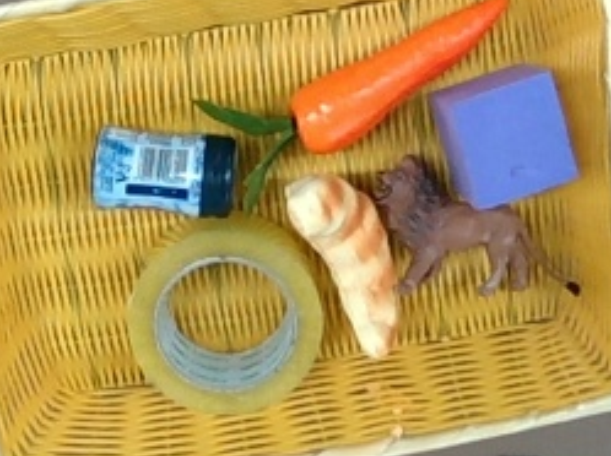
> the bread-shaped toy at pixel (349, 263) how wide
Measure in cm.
Around 3.9 cm across.
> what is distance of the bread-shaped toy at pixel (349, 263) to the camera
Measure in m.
Maybe 0.538 m.
